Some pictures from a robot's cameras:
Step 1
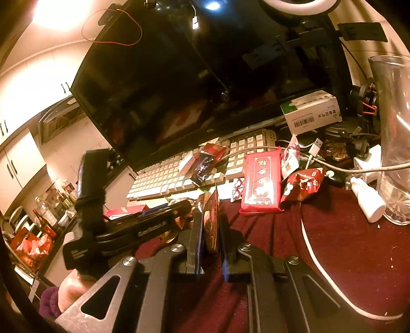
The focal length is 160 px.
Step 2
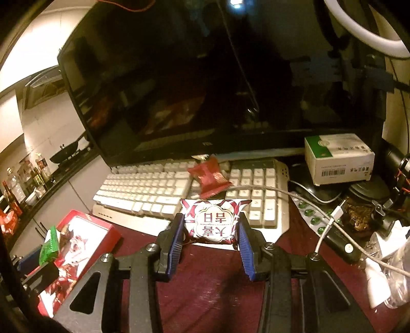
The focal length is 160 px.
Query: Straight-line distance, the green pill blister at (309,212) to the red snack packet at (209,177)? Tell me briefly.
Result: Estimated: 15.3 centimetres.
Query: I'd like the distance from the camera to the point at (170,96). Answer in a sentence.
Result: I'd estimate 24.1 centimetres.
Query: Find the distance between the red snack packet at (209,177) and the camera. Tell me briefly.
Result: Maybe 23.1 centimetres.
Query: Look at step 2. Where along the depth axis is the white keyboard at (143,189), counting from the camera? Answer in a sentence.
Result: The depth is 29.6 centimetres.
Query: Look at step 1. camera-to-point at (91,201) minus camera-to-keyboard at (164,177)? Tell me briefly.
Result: Around -28.1 centimetres, I think.
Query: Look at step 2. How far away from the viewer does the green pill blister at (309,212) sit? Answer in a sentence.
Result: The depth is 18.0 centimetres.
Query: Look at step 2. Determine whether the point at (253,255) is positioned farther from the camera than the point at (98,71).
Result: Nope.
